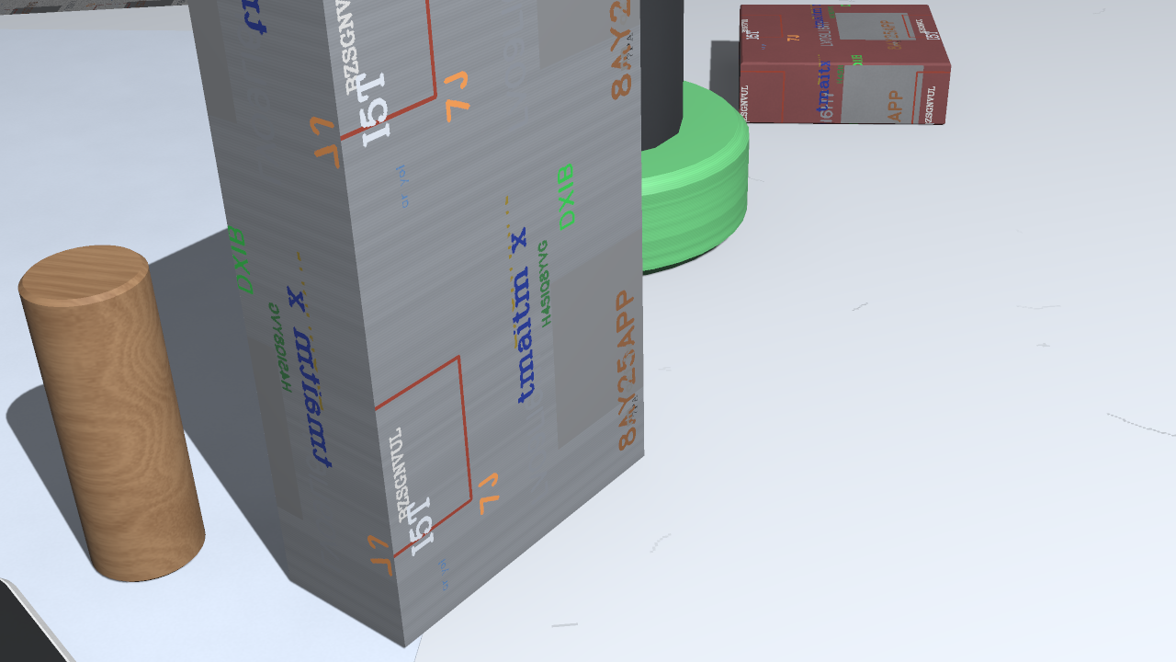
Q: What's the z-distance of the box at pixel 842,64 from the camera?
(1) 557 mm (2) 5183 mm (3) 1172 mm (4) 2465 mm
A: (1) 557 mm
Q: Camera distance of point 1,610?
(1) 670 mm (2) 72 mm (3) 318 mm (4) 151 mm
A: (3) 318 mm
Q: The box at pixel 842,64 from point 299,100, distance?
(1) 652 mm (2) 345 mm
A: (2) 345 mm
Q: Estimate how far from the lens point 550,332 is.
(1) 202 mm (2) 323 mm
A: (2) 323 mm
Q: If you stretched a string from the cylinder at pixel 115,409 straight to point 550,332, how long would it be?
(1) 99 mm (2) 473 mm (3) 45 mm (4) 216 mm
A: (1) 99 mm
Q: Give me the depth of the cylinder at pixel 115,409.
(1) 313 mm (2) 753 mm (3) 485 mm
A: (1) 313 mm
Q: What is the distance between point 284,176 and point 1,610, measured point to point?
(1) 69 mm (2) 130 mm (3) 458 mm (4) 244 mm
A: (2) 130 mm
